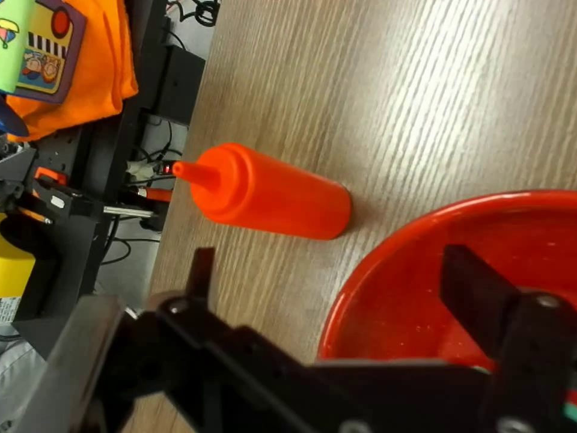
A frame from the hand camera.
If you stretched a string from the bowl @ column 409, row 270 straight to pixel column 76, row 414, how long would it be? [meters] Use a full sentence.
Taking depth into account, the bowl @ column 409, row 270 and pixel column 76, row 414 are 0.149 m apart.
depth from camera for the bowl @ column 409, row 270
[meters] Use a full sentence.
The bowl @ column 409, row 270 lies at roughly 0.195 m from the camera.
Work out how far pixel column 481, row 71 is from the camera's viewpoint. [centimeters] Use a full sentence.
The estimated depth of pixel column 481, row 71 from the camera is 22.1 cm.
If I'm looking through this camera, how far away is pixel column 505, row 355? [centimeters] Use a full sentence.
From the lens, pixel column 505, row 355 is about 9.4 cm away.
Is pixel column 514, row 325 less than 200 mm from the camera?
yes
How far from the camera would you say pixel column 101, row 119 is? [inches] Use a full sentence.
The distance from the camera to pixel column 101, row 119 is 14.8 in.
